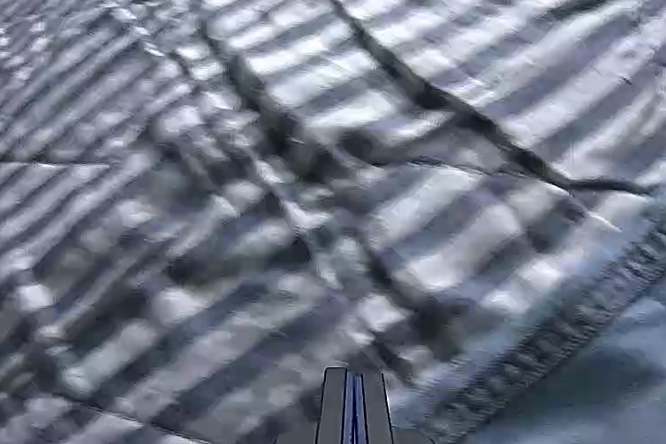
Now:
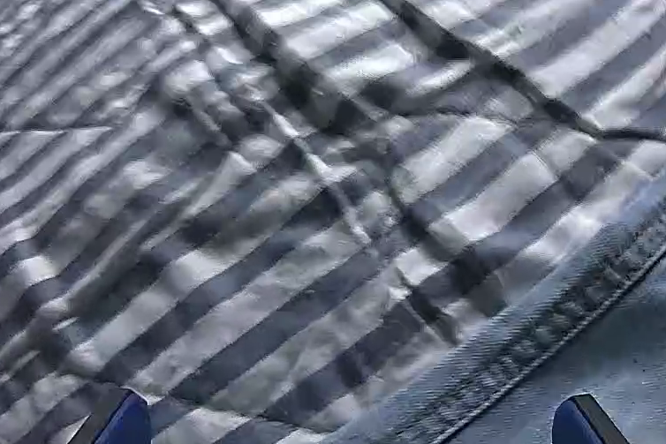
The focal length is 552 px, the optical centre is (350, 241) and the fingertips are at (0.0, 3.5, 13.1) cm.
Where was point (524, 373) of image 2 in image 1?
[477, 420]
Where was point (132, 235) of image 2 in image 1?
[122, 270]
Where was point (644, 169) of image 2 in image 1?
[611, 220]
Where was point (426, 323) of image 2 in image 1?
[386, 368]
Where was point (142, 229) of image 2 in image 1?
[132, 266]
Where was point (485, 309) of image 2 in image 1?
[443, 357]
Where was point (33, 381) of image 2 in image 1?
[28, 401]
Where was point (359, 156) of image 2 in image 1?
[334, 204]
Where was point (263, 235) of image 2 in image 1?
[241, 276]
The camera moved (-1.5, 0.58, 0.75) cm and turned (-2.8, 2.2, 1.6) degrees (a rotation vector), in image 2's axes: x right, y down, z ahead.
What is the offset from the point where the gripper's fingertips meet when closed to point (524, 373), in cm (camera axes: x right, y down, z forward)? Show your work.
In image 1: (477, 420)
Lens distortion: small
Without the rotation = (477, 420) rotated by (2.8, -2.2, -1.6) degrees = (458, 386)
Parallax in x = 458 - 524 = -66 px
Pixels from centre = 458 - 350 = 108 px
Depth = (focal length * move right - pixels from centre * move ahead) / parallax = (552 * (-1.5) - 108 * 0.75) / (-66) = (-828 - 81) / (-66) = -909 / (-66) = 13.8 cm
Right of the camera ≈ 4.6 cm
Down from the camera ≈ 3.5 cm
From the fingertips = (right, down, depth) - fingertips = (4.6, 3.5, 13.8) - (0.0, 3.5, 13.1) = (4.6, 0.0, 0.7) cm
Would the fingertips close on that exact spot? maybe
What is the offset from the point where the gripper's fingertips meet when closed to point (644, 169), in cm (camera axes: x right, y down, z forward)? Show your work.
In image 1: (611, 220)
Lens distortion: too large to triangulate
Depth by eye ≈ 14.3 cm
Right of the camera ≈ 8.5 cm
Down from the camera ≈ -2.1 cm
From the fingertips = (right, down, depth) - fingertips = (8.5, -2.1, 14.3) - (0.0, 3.5, 13.1) = (8.5, -5.6, 1.2) cm
Would the fingertips close on that exact spot? no
